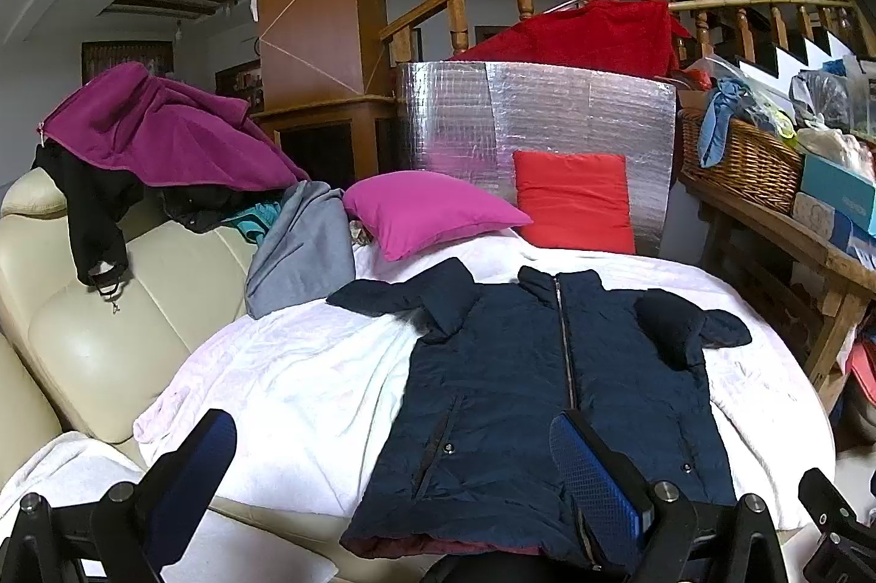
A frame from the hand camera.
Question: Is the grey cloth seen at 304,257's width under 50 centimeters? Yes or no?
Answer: yes

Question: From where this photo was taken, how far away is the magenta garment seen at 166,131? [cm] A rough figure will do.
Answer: 59 centimeters

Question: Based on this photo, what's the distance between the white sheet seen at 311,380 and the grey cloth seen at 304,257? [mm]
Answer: 359 millimeters

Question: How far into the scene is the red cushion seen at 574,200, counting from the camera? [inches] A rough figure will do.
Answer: 40 inches

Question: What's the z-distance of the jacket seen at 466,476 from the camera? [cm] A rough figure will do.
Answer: 35 centimeters

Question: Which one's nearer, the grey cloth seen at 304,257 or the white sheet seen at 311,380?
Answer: the white sheet

